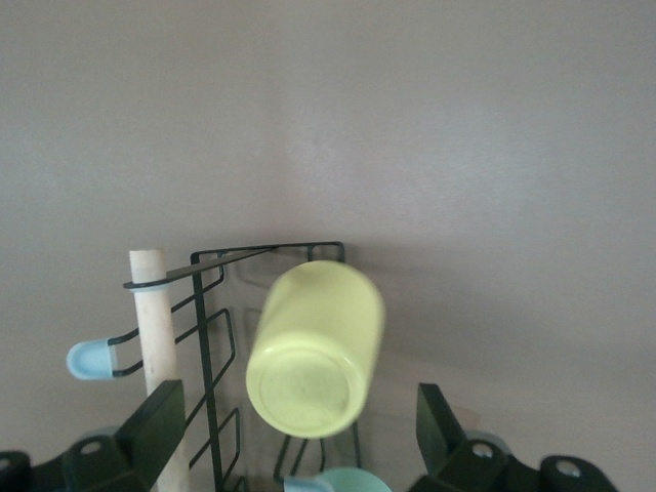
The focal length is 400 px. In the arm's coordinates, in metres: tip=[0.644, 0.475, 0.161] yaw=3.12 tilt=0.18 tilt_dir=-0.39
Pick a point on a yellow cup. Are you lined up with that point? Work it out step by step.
Yellow cup: at (312, 350)
Going straight down, the gripper lands at: (313, 375)
Offset right in the picture ≈ 0.000 m
Offset up in the picture ≈ 0.012 m
Picture right, in the arm's axes = (cos(yaw), sin(yaw)) = (cos(3.12), sin(3.12)) = (-1.000, 0.022)
Picture up, in the arm's axes = (-sin(yaw), cos(yaw)) = (-0.022, -1.000)
Move = offset right × picture right + offset up × picture up = 0.000 × (-1.000, 0.022) + 0.012 × (-0.022, -1.000) = (0.000, -0.012) m
New position = tip + move = (0.644, 0.475) + (0.000, -0.012) = (0.644, 0.463) m
Length of the move = √(0.000² + (-0.012)²) = 0.012 m
Lined up (within 0.02 m)? 0.012 < 0.02, so yes
